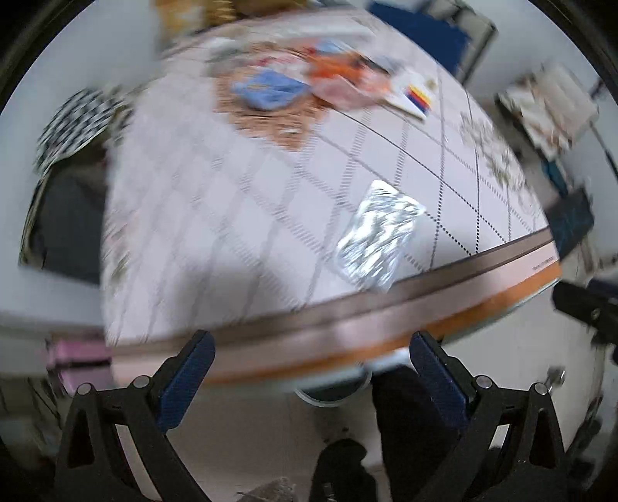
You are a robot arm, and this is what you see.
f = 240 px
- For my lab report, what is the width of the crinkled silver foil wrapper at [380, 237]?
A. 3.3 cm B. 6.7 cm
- B
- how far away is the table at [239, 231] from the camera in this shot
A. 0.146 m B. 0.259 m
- B
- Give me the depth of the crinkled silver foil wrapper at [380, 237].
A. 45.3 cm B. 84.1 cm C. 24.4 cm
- C
